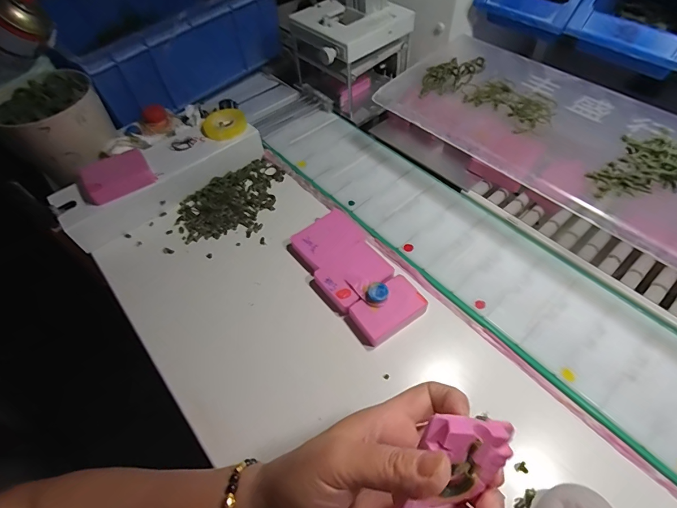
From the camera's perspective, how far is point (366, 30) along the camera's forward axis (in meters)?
0.499

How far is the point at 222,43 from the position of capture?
0.615 metres

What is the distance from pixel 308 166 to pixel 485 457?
0.404m

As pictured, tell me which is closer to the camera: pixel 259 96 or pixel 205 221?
pixel 205 221

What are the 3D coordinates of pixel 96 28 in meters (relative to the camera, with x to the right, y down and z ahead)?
(-0.355, -0.331, 0.548)

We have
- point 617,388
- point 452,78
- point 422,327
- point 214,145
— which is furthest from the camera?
point 422,327

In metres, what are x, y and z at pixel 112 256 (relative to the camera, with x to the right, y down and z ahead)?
(-0.277, 0.003, 0.459)

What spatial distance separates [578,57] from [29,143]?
2.577ft

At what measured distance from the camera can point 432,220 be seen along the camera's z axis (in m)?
0.437

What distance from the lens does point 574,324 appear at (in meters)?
0.352

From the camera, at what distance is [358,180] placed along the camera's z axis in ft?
1.582

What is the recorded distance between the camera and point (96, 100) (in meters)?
0.424

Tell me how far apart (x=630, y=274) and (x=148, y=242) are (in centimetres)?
54.5

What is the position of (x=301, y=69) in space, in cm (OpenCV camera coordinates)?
(-6.2, -30.6, 62.1)

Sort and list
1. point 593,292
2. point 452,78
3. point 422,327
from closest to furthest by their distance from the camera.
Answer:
point 593,292 → point 452,78 → point 422,327

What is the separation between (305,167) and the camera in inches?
19.90

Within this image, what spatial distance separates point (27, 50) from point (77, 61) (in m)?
0.055

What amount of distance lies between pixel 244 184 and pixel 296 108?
0.178 metres

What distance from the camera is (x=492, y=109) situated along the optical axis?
0.398 meters

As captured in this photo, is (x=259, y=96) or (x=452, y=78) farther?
(x=259, y=96)

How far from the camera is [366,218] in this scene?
44.5 cm

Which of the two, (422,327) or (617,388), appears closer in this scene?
(617,388)

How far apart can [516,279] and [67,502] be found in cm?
42.0
